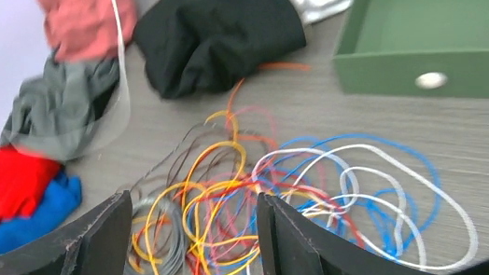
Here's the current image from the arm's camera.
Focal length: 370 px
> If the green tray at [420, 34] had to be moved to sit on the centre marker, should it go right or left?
left
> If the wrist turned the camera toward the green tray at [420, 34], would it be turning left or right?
right
